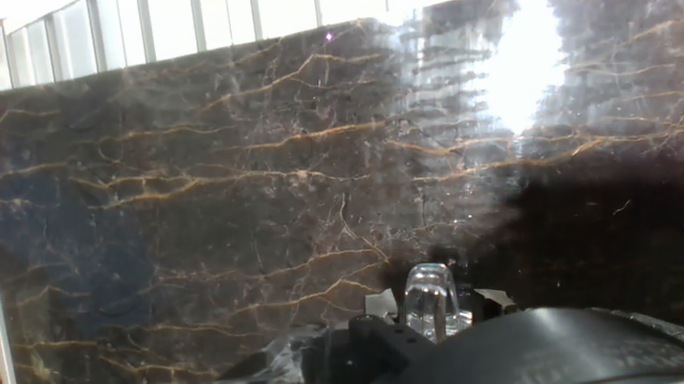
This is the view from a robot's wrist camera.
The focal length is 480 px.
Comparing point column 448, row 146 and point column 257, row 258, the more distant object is point column 257, row 258.
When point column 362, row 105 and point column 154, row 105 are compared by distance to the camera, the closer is point column 362, row 105.
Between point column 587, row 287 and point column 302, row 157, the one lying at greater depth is point column 302, row 157.
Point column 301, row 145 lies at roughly 32 centimeters from the camera.
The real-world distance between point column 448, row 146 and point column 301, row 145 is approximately 9 centimeters.
